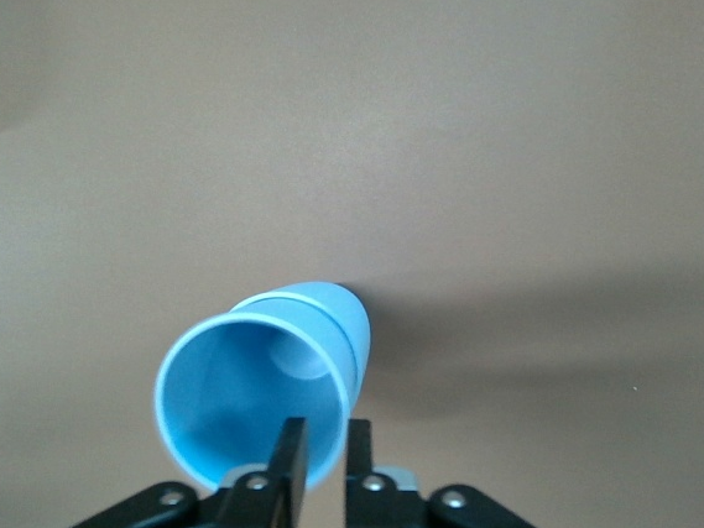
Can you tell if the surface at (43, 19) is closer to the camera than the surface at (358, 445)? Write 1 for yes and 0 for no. 0
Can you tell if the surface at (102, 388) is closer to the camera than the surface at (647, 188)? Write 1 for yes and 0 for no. 0
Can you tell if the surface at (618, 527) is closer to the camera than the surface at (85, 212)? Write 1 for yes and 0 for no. 1
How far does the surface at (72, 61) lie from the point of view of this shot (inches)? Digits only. 14.1
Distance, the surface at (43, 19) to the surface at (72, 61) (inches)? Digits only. 1.5
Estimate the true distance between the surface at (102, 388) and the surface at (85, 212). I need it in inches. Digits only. 5.5
